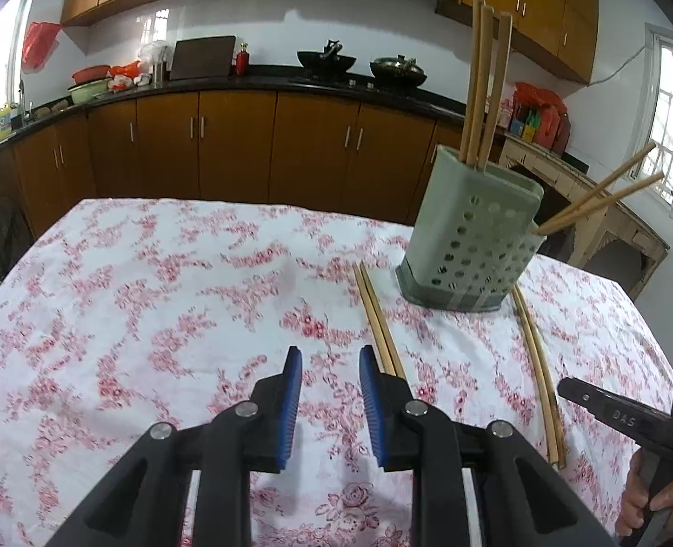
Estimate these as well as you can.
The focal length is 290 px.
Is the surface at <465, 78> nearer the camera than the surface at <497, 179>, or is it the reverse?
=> surface at <497, 179>
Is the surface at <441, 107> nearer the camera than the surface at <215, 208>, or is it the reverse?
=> surface at <215, 208>
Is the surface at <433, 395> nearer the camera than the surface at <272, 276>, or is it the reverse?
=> surface at <433, 395>
